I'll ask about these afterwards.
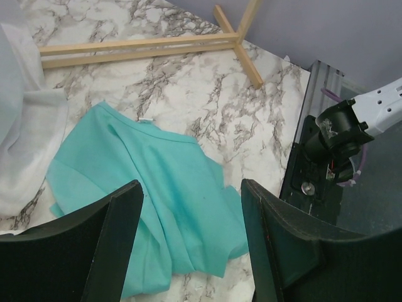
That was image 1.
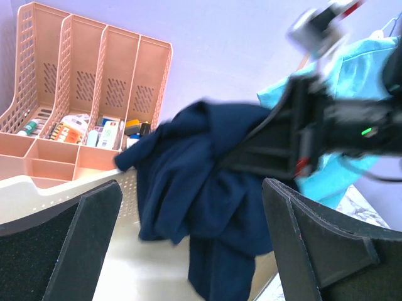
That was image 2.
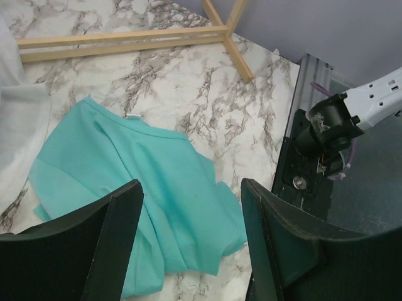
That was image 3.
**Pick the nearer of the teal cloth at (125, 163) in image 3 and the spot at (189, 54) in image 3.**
teal cloth at (125, 163) in image 3

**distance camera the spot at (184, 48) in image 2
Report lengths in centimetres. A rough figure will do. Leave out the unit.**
67

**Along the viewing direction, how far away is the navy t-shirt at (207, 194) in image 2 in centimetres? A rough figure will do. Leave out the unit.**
25

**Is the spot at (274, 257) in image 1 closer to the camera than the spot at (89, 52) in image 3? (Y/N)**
Y.

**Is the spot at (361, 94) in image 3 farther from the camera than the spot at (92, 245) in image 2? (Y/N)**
Y.

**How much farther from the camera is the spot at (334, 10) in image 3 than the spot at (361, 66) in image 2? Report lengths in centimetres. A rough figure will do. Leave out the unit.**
17

